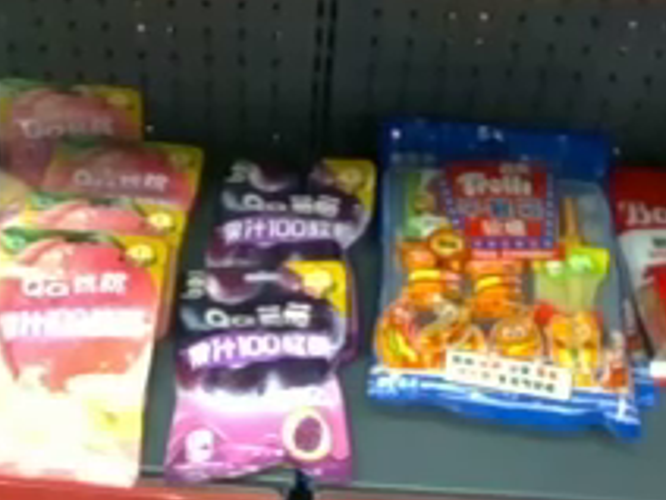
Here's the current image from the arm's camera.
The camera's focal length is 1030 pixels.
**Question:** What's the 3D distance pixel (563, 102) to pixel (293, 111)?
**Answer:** 197 millimetres

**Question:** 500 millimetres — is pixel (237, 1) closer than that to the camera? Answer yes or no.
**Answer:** No

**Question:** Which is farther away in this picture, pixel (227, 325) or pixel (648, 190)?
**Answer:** Pixel (648, 190)

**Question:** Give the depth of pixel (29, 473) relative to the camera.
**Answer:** 603 millimetres

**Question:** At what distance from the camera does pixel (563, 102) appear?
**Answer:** 782 millimetres

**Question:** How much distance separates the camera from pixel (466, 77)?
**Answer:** 763 millimetres

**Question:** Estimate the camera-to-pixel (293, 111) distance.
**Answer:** 783 millimetres

